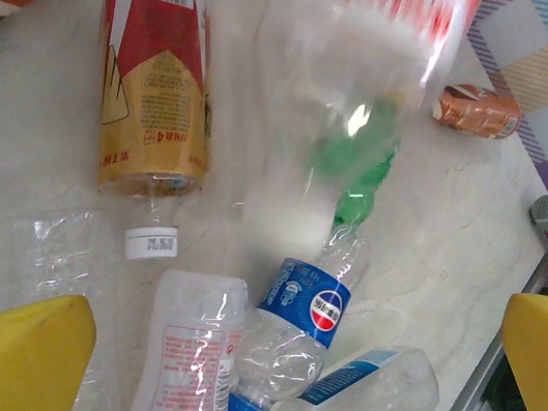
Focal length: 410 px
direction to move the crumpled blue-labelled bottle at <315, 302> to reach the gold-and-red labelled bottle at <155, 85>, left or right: left
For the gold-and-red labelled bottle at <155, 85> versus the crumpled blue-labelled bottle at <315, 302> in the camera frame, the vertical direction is up.
